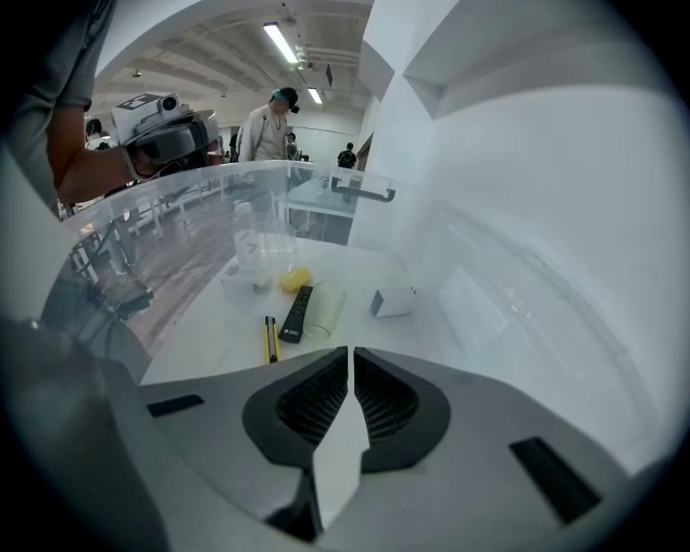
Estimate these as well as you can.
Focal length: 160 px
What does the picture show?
A wide-angle view past a gripper's jaws shows small objects on a white surface, with people in a bright room behind.
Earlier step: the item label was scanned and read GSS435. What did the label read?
The label read GSS435.
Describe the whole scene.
A gripper with dark ridged jaws points at a white surface holding a black remote, a yellow and black tool, a yellow object, a clear cylindrical item and a small white block-like object. A curved transparent shield or wall crosses the view. Behind it is a bright white room with tables and several people, and an arm at the left holds a device with a camera.
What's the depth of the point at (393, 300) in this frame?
35.4 centimetres
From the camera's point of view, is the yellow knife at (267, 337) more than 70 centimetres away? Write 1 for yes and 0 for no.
0
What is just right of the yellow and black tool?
A black remote control
